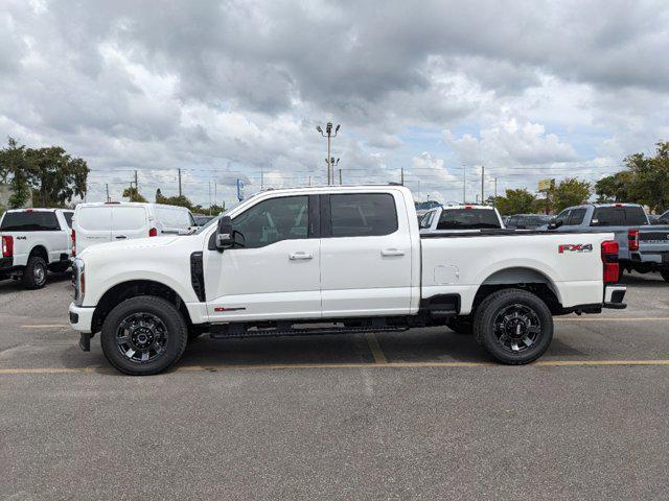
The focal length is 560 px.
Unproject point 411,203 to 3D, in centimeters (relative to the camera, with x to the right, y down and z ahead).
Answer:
(80, -50, 581)

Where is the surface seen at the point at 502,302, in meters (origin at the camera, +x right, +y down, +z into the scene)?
(1.71, 0.53, 5.66)

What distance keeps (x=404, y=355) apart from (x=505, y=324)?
1.21 meters

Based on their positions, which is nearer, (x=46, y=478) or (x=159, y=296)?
(x=46, y=478)

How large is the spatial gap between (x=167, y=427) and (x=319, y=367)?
1936mm

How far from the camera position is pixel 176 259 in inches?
216

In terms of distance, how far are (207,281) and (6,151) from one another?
54.9 meters

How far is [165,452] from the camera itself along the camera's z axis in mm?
3783

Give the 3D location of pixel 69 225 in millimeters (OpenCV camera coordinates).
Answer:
(-6823, -633, 14305)

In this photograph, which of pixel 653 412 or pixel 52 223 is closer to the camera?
pixel 653 412

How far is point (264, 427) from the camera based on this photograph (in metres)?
4.20

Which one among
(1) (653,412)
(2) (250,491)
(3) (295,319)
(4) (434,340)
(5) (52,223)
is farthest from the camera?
(5) (52,223)

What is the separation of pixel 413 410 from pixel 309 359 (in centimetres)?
189

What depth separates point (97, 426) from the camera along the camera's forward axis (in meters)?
4.27

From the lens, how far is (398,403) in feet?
15.4

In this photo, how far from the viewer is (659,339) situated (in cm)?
693

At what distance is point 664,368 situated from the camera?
560 centimetres

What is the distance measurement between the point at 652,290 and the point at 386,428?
974 cm

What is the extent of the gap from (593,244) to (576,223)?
873cm

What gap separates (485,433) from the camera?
13.2 ft

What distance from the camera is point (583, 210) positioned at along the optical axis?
44.9 feet

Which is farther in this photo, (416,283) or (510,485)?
(416,283)

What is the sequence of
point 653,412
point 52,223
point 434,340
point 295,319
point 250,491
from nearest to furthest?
point 250,491 < point 653,412 < point 295,319 < point 434,340 < point 52,223
